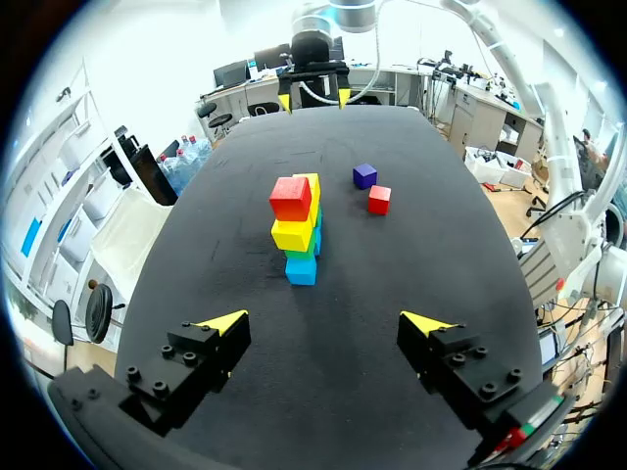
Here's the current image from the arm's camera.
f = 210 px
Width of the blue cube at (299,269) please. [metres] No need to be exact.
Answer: 0.03 m
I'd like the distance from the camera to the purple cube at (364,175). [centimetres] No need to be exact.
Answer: 32 cm
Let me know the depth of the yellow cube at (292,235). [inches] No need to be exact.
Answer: 7 in
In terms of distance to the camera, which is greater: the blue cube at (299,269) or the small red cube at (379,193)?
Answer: The small red cube
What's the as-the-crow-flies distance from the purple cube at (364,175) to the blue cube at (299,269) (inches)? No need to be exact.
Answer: 8 in
